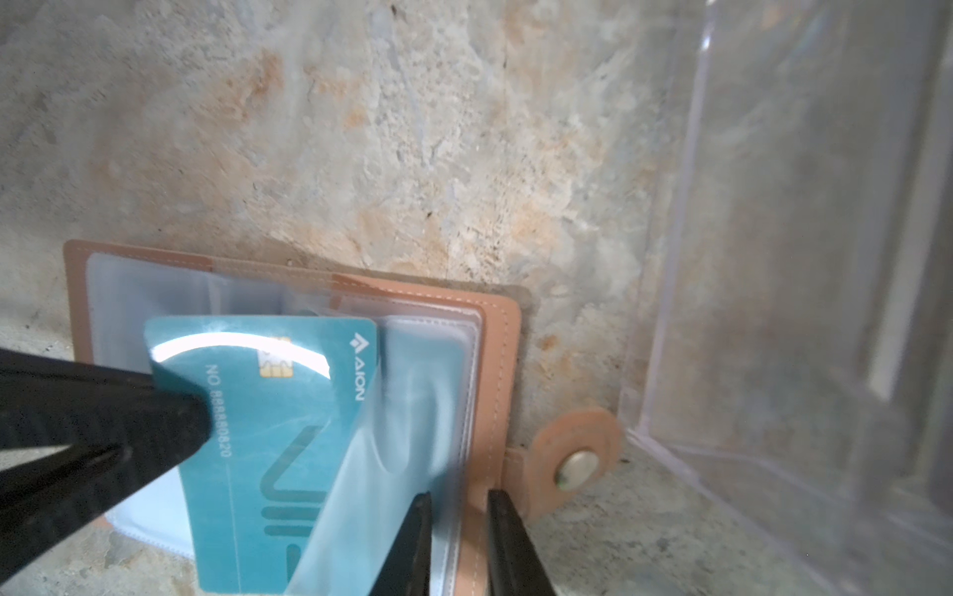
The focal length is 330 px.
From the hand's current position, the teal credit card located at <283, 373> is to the left.
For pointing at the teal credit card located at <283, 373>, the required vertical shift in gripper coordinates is up.
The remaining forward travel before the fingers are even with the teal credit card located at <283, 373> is 1.4cm.
